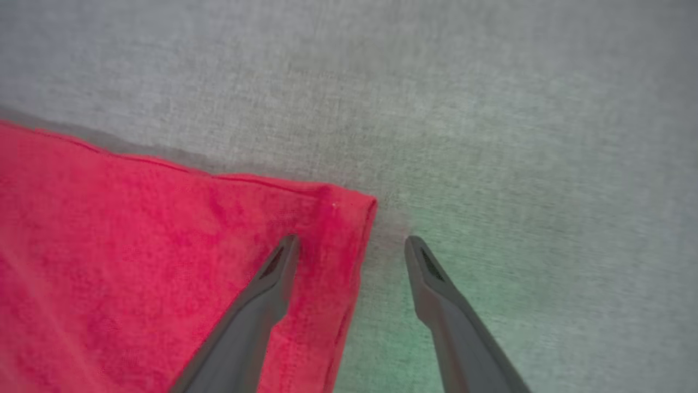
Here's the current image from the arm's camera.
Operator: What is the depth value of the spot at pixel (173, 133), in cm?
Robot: 10.8 cm
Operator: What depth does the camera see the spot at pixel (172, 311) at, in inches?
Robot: 4.0 in
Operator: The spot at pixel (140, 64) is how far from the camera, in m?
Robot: 0.109 m
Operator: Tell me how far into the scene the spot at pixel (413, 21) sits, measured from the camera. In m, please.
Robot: 0.118 m
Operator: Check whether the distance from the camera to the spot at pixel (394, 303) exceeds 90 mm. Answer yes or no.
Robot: Yes
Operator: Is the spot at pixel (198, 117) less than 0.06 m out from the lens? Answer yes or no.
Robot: No
